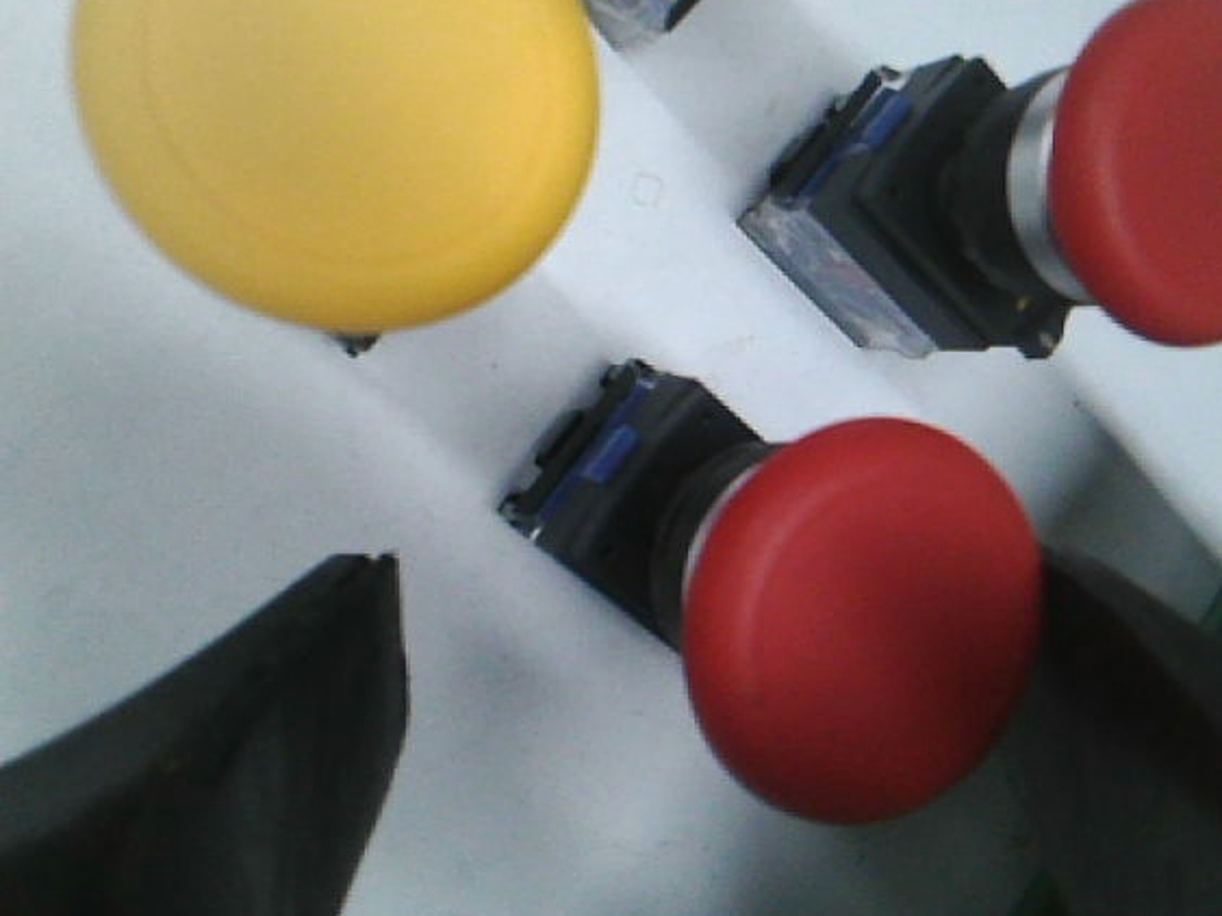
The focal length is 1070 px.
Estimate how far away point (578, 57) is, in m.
0.09
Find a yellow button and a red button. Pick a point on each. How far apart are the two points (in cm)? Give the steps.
Yellow button: at (339, 94), depth ≈ 7.9 cm
Red button: at (864, 604), depth ≈ 10.0 cm
Offset across the image ≈ 6.0 cm
Depth offset = 10.0 - 7.9 = 2.1 cm
Straight-line distance = √(offset across the image² + depth offset²) = √(6.0² + 2.1²) = 6.4 cm
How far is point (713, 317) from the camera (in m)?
0.18
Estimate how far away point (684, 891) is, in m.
0.18
